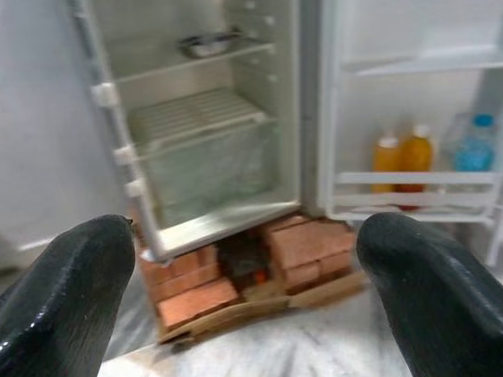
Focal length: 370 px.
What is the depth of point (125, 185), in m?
0.78
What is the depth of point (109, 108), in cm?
65.9
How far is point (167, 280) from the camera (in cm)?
97.0
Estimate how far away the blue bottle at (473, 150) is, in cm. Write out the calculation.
True size ≈ 11.0 cm
Edges: (473, 118), (473, 170)
Size in pixels = 170 − 118 = 52 px
Depth = focal length × true size / size in pixels = 370 × 11.0 / 52 = 78.3 cm
